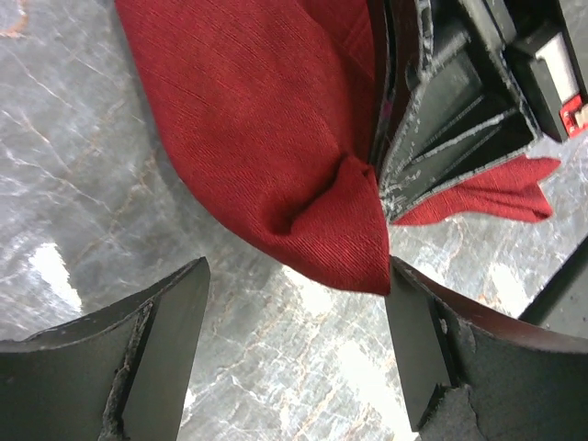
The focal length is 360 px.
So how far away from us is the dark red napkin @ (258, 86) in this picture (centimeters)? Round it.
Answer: 16cm.
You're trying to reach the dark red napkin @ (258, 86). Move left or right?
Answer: Left, no doubt.
